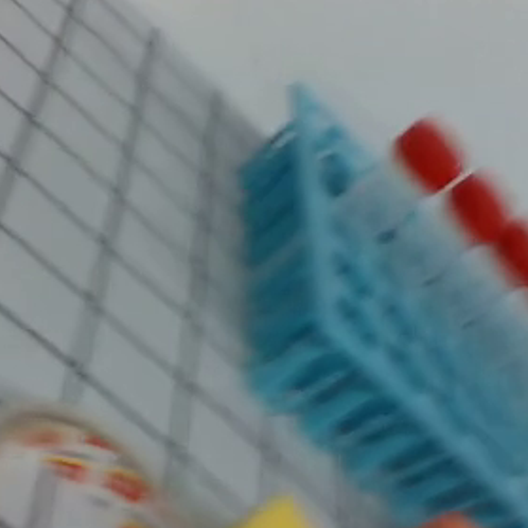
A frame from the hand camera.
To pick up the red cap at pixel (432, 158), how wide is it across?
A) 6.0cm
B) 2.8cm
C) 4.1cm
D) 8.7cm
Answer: B
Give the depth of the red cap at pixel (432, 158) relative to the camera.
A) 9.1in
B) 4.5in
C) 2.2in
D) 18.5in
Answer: D
